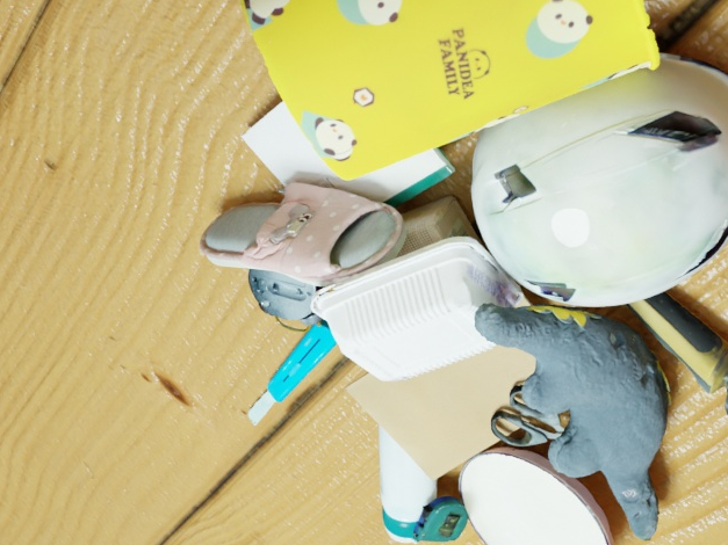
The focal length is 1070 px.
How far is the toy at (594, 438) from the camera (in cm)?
102.3
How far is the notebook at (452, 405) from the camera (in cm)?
109.2
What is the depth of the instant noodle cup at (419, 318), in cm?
98.8
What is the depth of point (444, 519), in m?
1.171
